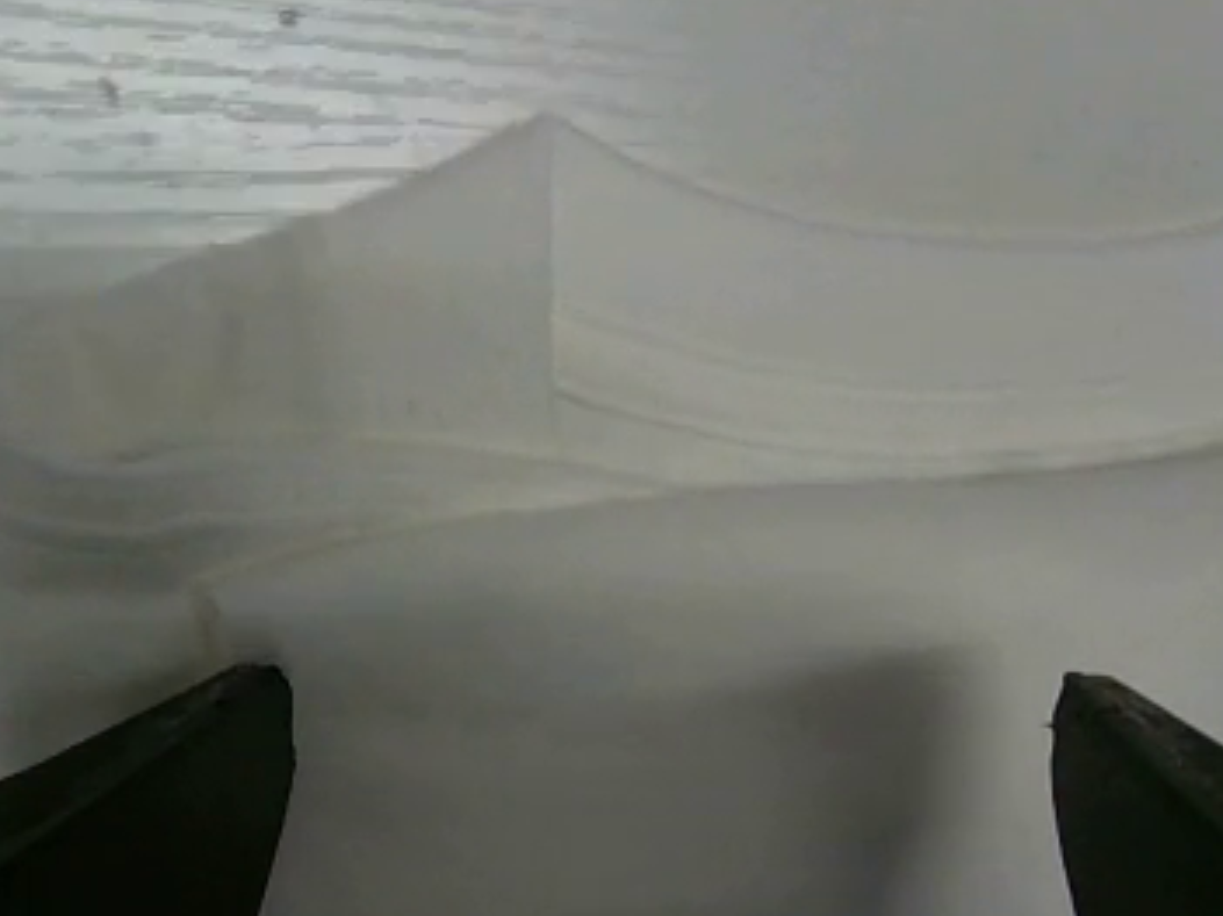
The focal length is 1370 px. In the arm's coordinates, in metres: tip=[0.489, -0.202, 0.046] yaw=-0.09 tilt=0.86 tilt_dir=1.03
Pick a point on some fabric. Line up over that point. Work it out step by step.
Fabric: at (674, 534)
Going straight down, the gripper lands at: (589, 664)
Offset right in the picture ≈ 0.012 m
Offset up in the picture ≈ 0.015 m
Picture right, in the arm's axes = (cos(yaw), sin(yaw)) = (cos(-0.09), sin(-0.09)) = (0.996, -0.090)
Picture up, in the arm's axes = (-sin(yaw), cos(yaw)) = (0.090, 0.996)
Move = offset right × picture right + offset up × picture up = 0.012 × (0.996, -0.090) + 0.015 × (0.090, 0.996) = (0.013, 0.014) m
Target = tip + move = (0.489, -0.202) + (0.013, 0.014) = (0.502, -0.188) m
Length of the move = √(0.013² + 0.014²) = 0.019 m
Lined up to begin with (within 0.02 m)? 0.019 < 0.02, so yes
